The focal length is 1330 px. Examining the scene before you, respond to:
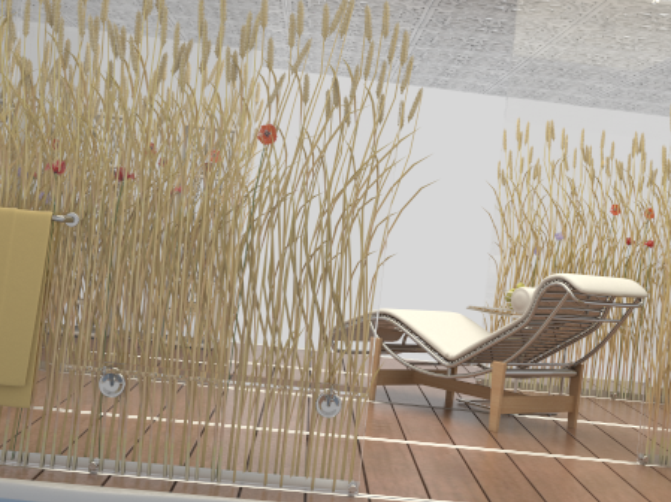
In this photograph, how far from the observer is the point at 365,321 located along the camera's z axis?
4605 mm

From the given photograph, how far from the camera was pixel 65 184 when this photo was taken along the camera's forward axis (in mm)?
4578

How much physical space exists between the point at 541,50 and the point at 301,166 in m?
4.14

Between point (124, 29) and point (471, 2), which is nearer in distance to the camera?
point (124, 29)

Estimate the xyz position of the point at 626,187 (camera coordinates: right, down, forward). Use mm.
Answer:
(1866, -405, 8363)

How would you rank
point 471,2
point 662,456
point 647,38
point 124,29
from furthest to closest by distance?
point 471,2, point 647,38, point 662,456, point 124,29

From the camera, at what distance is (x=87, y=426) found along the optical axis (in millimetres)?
4600

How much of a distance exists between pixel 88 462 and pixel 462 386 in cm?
289

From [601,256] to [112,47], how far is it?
459 centimetres

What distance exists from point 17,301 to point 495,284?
438 centimetres

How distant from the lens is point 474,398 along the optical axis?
25.4ft

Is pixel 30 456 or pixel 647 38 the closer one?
pixel 30 456

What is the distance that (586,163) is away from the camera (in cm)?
836

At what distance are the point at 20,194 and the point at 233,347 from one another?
2.89 feet

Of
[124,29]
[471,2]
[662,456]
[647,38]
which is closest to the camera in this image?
[124,29]

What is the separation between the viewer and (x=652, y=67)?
8.35 m

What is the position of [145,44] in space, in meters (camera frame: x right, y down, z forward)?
(-0.64, -0.71, 4.57)

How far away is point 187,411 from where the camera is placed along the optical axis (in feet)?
15.1

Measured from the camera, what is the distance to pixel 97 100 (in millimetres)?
4574

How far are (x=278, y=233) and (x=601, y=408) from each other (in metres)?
3.85

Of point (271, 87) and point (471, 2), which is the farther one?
point (471, 2)

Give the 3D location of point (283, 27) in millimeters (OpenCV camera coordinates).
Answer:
(-179, -770, 4577)

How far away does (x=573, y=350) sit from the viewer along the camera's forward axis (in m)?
8.39
